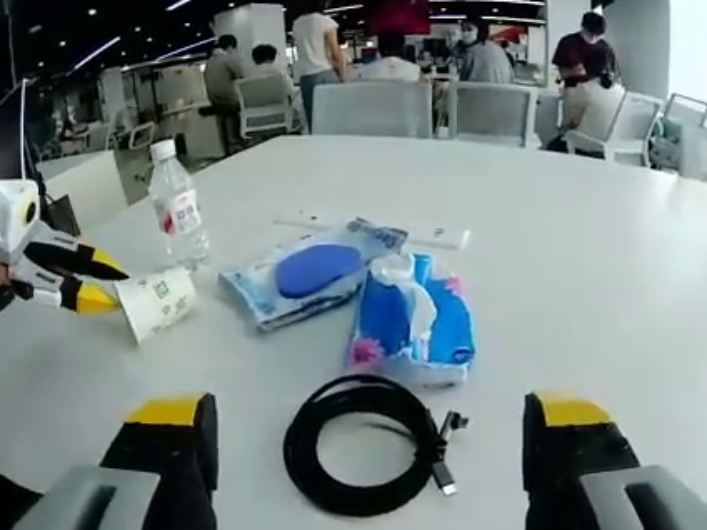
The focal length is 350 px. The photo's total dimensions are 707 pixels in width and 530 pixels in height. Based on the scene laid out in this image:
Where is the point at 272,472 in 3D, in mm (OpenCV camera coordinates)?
(-59, 152, 221)

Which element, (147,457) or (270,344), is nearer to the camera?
(147,457)

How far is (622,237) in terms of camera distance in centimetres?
44.4

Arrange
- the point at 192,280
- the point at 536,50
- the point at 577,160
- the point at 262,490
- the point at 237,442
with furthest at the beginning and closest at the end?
the point at 536,50
the point at 577,160
the point at 192,280
the point at 237,442
the point at 262,490

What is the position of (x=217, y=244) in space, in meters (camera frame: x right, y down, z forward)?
(-0.214, -0.031, 0.528)

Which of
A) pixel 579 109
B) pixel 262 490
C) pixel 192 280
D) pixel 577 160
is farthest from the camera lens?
pixel 579 109

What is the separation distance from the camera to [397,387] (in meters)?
0.263

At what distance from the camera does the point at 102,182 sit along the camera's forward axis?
1.710m

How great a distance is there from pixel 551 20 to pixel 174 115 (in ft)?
18.511

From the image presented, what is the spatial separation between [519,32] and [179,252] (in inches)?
232.26

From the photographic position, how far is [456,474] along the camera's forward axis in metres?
0.210

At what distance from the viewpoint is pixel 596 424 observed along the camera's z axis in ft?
0.251

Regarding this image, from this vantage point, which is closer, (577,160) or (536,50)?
(577,160)

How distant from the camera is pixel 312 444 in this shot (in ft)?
0.776

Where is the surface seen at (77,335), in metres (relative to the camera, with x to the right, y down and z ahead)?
(-0.355, 0.098, 0.347)

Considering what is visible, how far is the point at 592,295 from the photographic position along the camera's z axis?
34.5 cm

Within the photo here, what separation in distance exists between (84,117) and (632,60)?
785.7cm

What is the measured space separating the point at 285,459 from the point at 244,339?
148mm

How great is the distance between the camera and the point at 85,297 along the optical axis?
27.6cm

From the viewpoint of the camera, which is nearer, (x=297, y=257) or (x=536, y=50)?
(x=297, y=257)

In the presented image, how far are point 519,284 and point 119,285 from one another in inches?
17.70

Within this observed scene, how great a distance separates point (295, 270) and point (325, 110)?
101.7 centimetres

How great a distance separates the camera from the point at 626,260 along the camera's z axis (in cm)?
39.1
